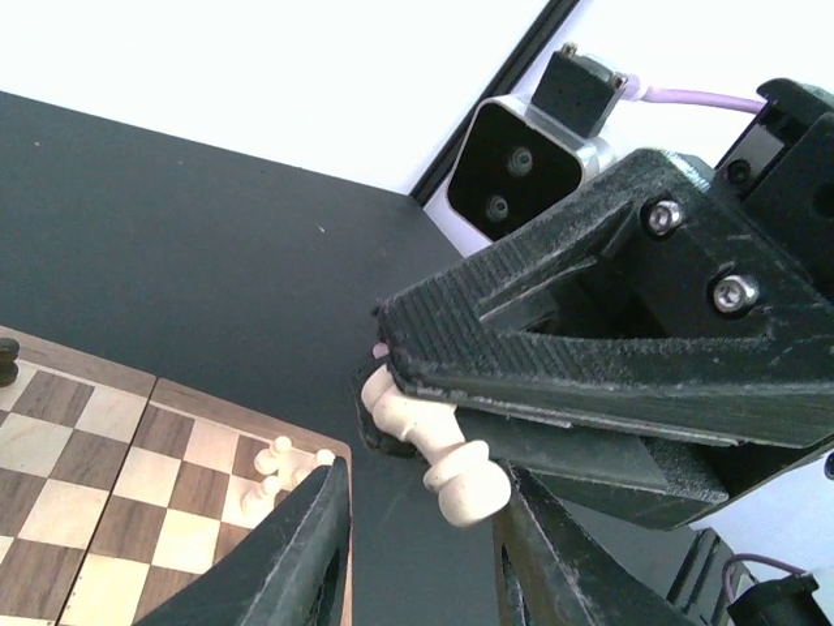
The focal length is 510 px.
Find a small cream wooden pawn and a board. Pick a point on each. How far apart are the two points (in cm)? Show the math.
Small cream wooden pawn: pixel (473, 489), depth ≈ 7.2 cm
Board: pixel (128, 472), depth ≈ 27.2 cm
Offset in the image plane ≈ 17.4 cm
Depth offset = 27.2 - 7.2 = 20.0 cm
Distance = √(offset in the image plane² + depth offset²) = √(17.4² + 20.0²) = 26.5 cm
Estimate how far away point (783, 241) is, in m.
0.098
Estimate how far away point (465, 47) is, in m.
0.792
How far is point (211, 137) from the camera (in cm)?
66.7
